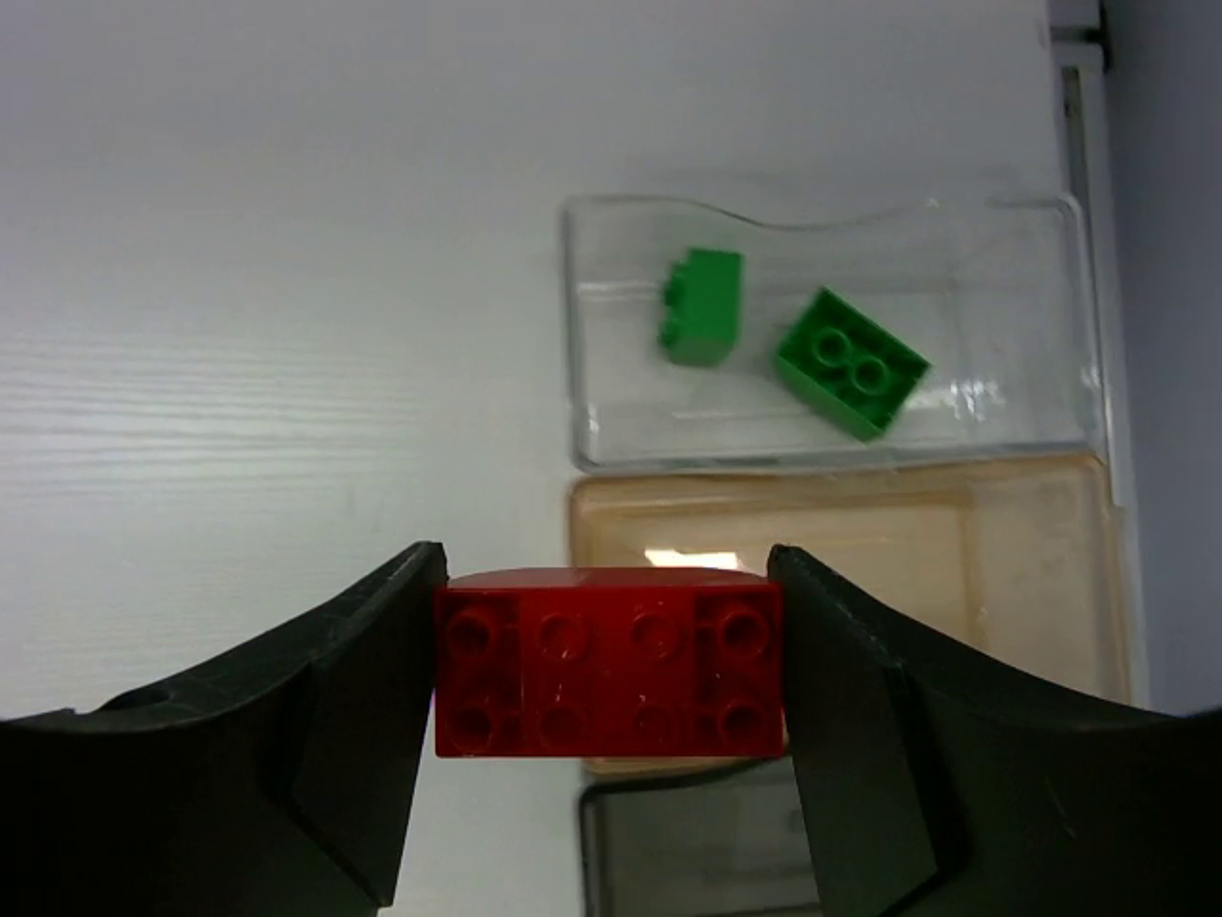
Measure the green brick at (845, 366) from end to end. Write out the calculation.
True size ~ 4.7 cm
Opposite edges: (792, 329), (901, 406)
Apparent size = sqrt((901 - 792)**2 + (406 - 329)**2) = 133 px
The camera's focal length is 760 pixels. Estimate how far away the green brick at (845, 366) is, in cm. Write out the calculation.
Depth = focal length * true size / apparent size = 760 * 4.7 / 133 = 26.9 cm
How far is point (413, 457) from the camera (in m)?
0.27
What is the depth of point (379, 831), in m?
0.11
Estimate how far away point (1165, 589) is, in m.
0.31
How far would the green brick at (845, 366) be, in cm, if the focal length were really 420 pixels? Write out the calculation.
Depth = focal length * true size / apparent size = 420 * 4.7 / 133 = 14.8 cm
